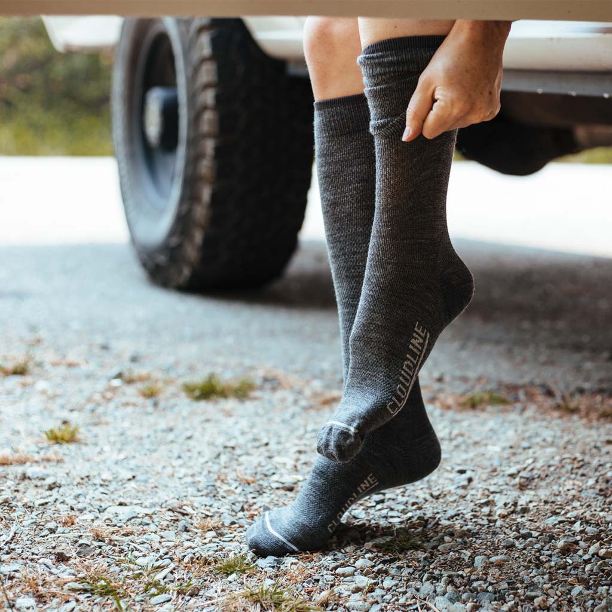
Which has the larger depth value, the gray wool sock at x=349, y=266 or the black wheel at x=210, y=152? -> the black wheel
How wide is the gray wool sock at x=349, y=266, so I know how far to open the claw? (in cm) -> 10.3cm
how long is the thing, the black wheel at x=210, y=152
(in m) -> 0.627m
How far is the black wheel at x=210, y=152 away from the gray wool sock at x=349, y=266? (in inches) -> 51.0in
